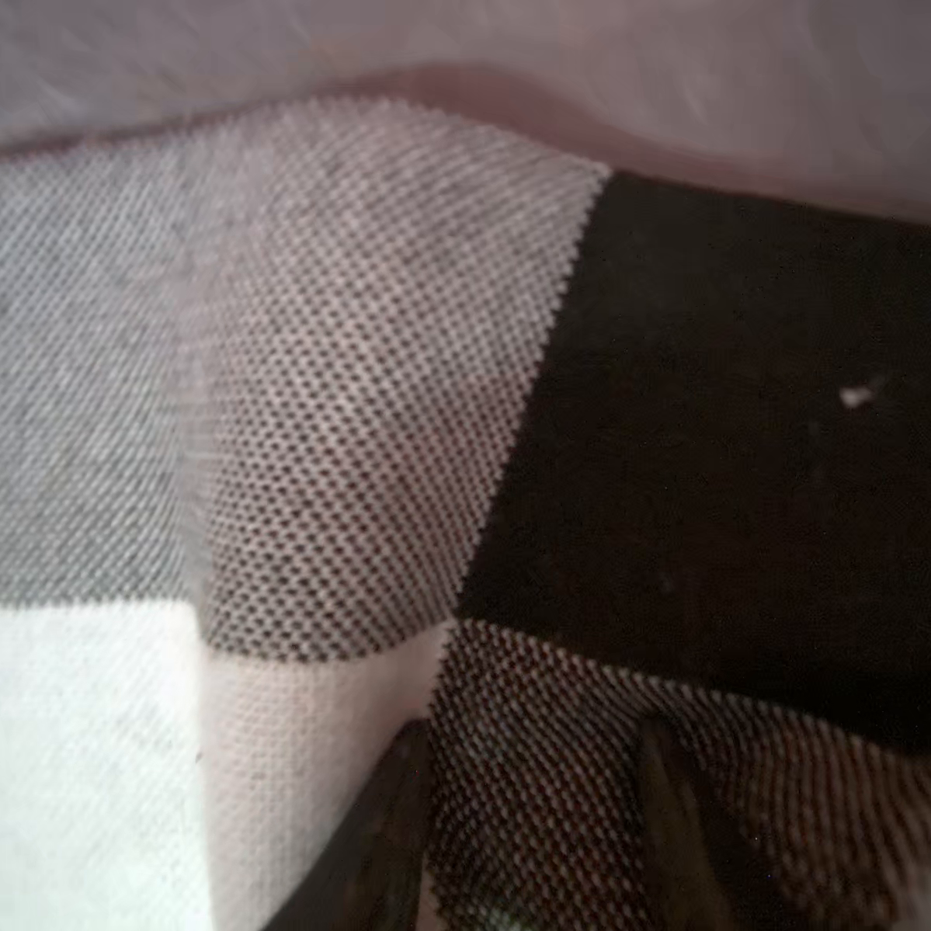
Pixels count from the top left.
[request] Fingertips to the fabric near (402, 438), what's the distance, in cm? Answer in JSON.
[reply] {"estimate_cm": 6}
